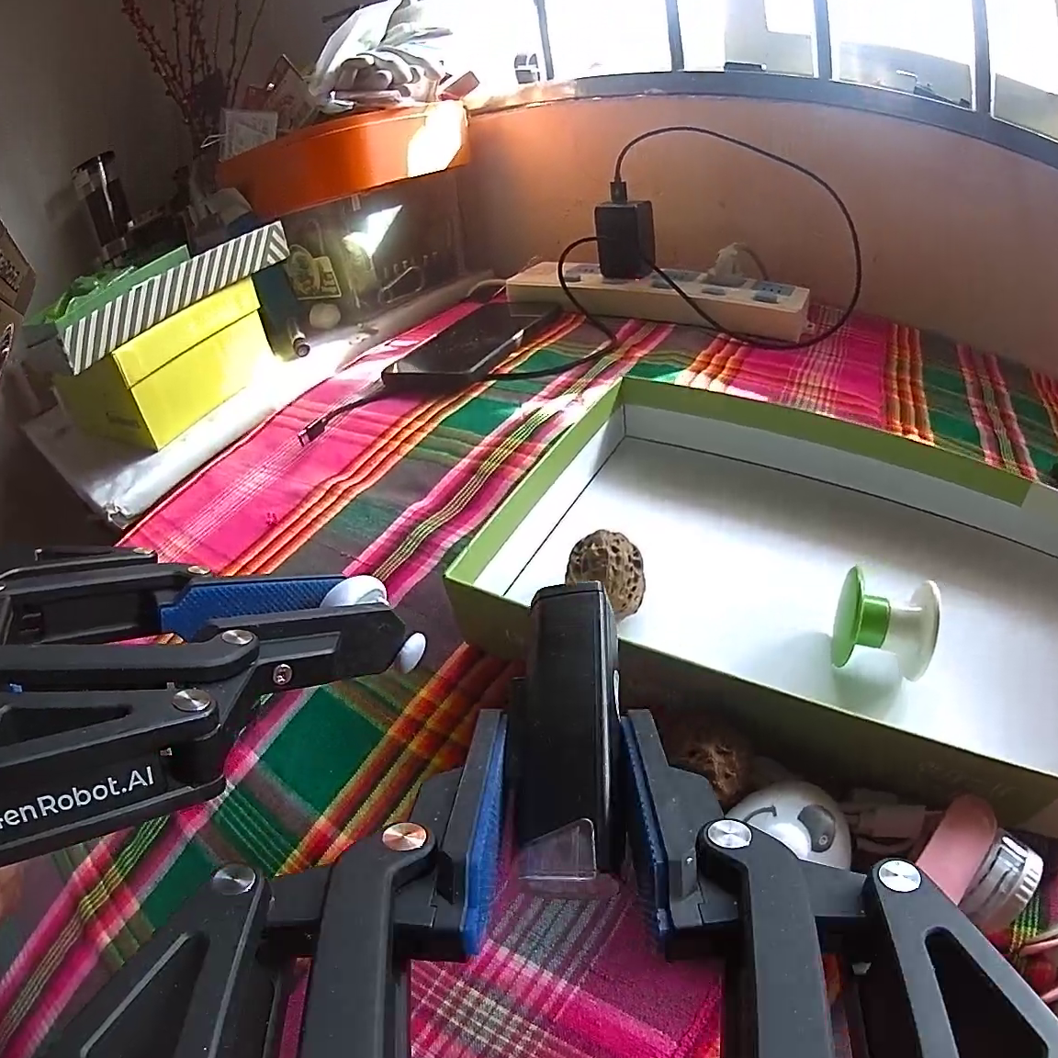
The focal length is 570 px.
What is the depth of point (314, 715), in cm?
18.6
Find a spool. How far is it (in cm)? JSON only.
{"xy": [871, 622], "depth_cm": 15.8}
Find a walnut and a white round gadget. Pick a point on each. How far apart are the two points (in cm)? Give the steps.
Walnut: at (605, 556), depth ≈ 18.2 cm
White round gadget: at (793, 813), depth ≈ 12.4 cm
Difference across the image ≈ 7.9 cm
Depth difference = 18.2 − 12.4 = 5.8 cm
Total distance = √(difference across the image² + depth difference²) = √(7.9² + 5.8²) = 9.8 cm
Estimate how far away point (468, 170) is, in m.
0.504
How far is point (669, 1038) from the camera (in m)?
0.106
